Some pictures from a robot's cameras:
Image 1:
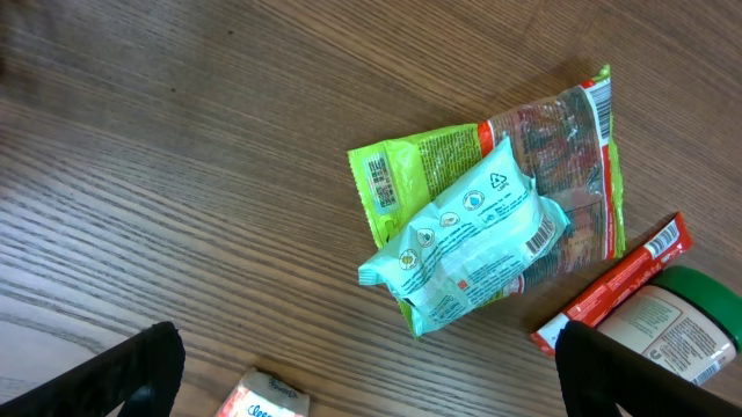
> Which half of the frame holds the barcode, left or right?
right
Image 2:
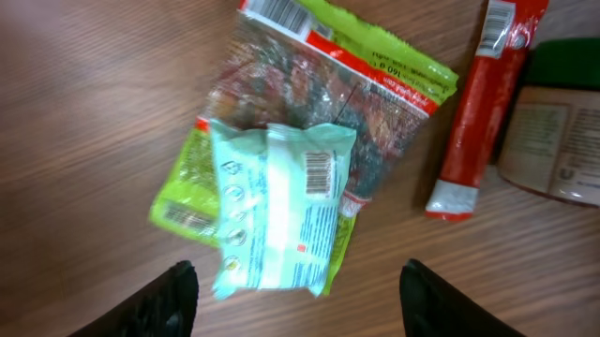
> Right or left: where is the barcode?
right
